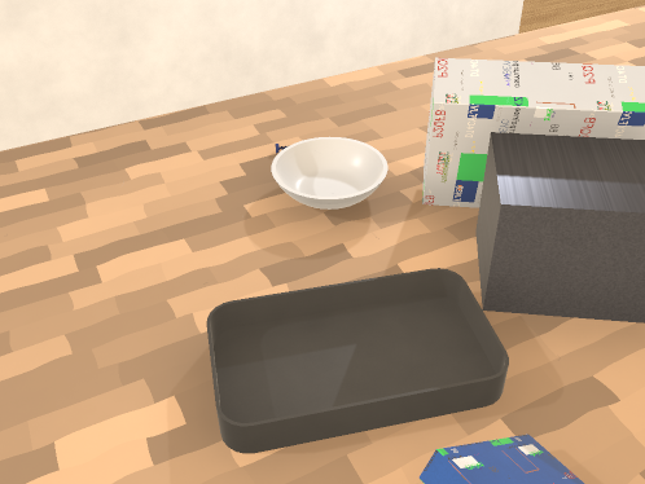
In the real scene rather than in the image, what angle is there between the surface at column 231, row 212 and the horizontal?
0 deg
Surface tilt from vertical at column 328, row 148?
31 deg
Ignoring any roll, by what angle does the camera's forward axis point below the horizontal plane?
39 deg
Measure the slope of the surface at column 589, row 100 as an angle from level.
19 deg
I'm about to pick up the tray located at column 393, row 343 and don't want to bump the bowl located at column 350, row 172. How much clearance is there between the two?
7.5 cm
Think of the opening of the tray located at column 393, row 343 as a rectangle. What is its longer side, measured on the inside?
13.7 cm
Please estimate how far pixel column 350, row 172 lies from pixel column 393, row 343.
16.2 cm
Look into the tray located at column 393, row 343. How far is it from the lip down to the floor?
1.8 cm
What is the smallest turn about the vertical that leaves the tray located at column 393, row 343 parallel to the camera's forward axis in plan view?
78 deg
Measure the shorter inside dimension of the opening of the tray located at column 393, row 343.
7.7 cm
